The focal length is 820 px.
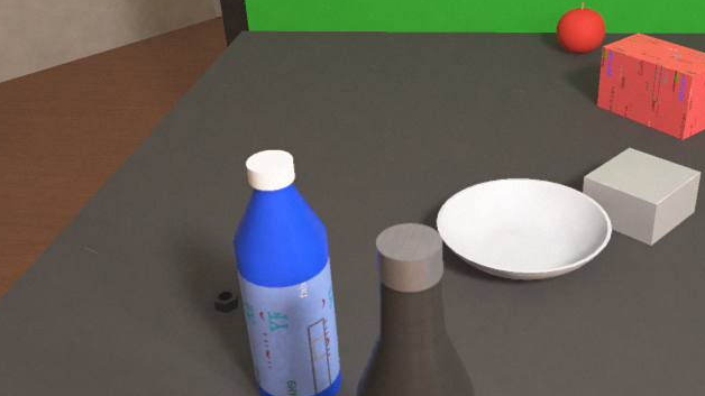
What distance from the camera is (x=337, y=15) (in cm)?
134.2

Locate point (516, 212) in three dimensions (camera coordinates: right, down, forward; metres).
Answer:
(0.159, 0.014, 0.790)

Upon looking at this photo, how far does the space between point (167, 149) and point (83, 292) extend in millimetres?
274

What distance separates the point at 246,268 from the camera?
0.541m

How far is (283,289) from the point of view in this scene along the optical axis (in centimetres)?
54.0

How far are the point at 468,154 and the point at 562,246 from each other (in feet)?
0.664

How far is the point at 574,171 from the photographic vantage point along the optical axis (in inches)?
34.19

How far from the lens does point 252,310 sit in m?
0.560

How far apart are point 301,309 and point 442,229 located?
224 millimetres

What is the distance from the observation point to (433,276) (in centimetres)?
36.7

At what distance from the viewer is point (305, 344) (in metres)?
0.568

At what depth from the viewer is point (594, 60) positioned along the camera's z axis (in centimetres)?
112.0

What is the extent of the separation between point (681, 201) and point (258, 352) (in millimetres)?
424

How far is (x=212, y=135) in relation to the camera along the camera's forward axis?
100.2 cm

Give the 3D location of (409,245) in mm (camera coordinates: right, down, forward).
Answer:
(25, 21, 368)

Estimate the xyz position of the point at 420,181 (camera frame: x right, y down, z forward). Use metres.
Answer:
(0.072, -0.018, 0.872)
